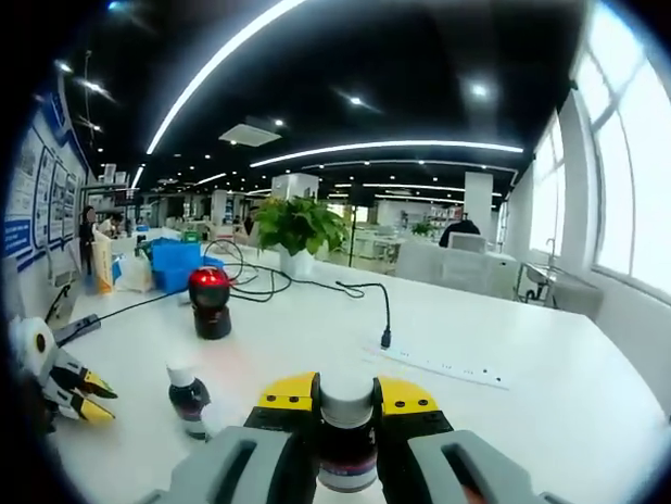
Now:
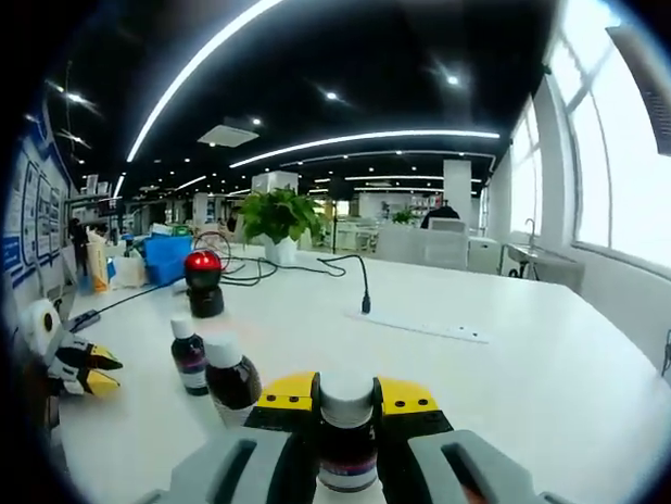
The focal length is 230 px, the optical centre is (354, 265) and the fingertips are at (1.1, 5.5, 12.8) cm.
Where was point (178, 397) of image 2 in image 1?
[176, 436]
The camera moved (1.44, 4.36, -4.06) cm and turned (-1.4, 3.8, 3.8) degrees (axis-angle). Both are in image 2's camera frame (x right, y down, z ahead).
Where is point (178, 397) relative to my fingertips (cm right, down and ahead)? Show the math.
In image 1: (176, 436)
Lens distortion: too large to triangulate
Estimated depth ≈ 18.4 cm
Right of the camera ≈ -21.7 cm
Down from the camera ≈ 16.2 cm
From the fingertips = (right, down, depth) - fingertips = (-21.7, 16.2, 18.4) - (1.1, 5.5, 12.8) = (-22.8, 10.7, 5.6) cm
Between the fingers? no
